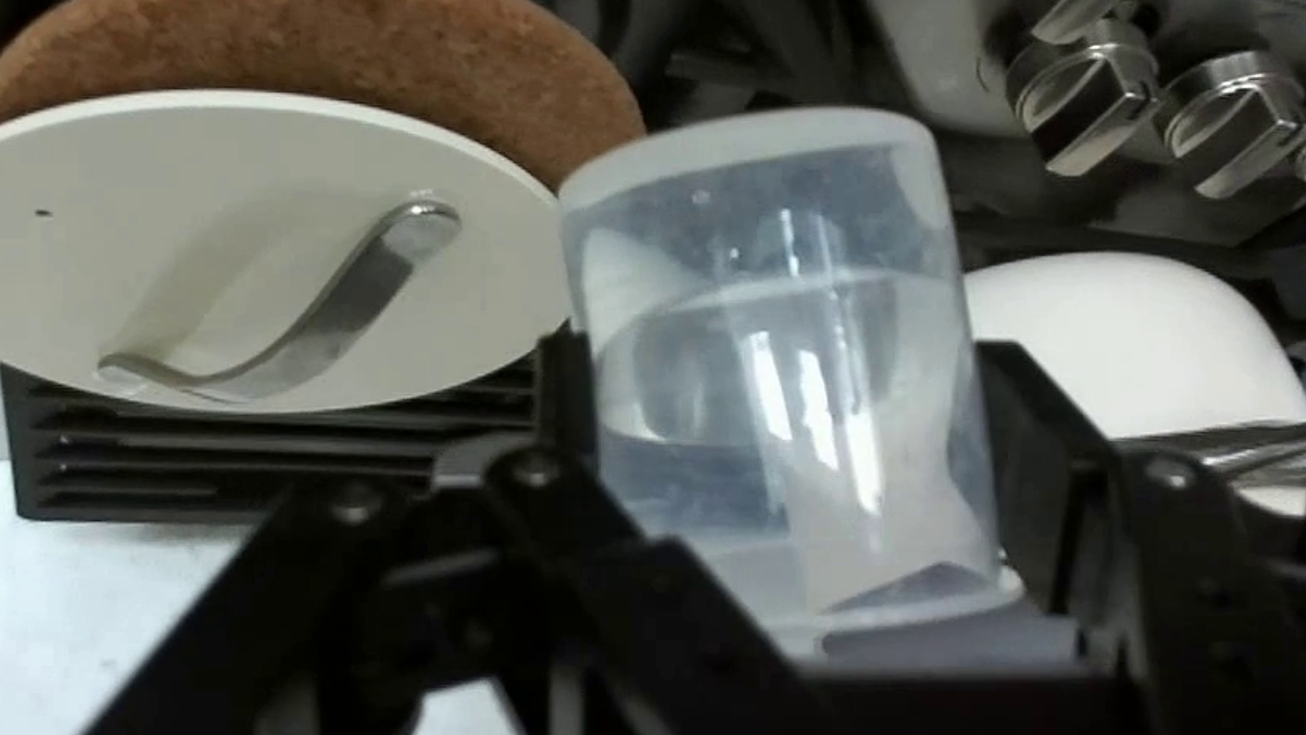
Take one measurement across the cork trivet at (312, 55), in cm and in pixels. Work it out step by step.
Physical size ~ 14.3 cm
Edge pixels: (26, 28), (627, 86)
Size in the image = sqrt((627 - 26)**2 + (86 - 28)**2) = 604 px
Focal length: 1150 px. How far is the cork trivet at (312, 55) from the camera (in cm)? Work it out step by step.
Depth = focal length * physical size / size in the image = 1150 * 14.3 / 604 = 27.2 cm
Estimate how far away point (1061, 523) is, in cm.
13.3
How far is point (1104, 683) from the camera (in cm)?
9.5
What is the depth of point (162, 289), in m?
0.35
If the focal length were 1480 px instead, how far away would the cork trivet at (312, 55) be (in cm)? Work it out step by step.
Depth = focal length * physical size / size in the image = 1480 * 14.3 / 604 = 35.0 cm
